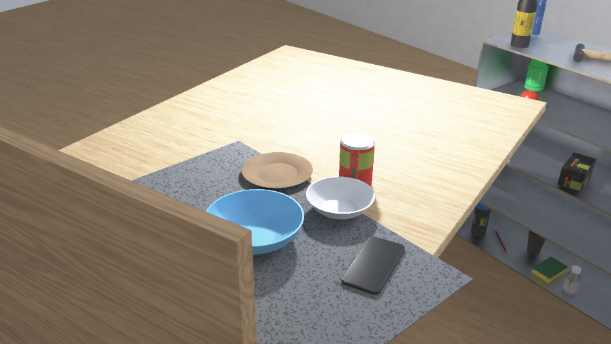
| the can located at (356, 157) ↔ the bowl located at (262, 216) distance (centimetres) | 23.6 |
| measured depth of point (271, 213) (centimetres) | 117.6 |
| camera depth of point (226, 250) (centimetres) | 49.5 |
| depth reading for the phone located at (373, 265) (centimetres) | 104.7 |
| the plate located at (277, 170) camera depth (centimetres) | 134.4 |
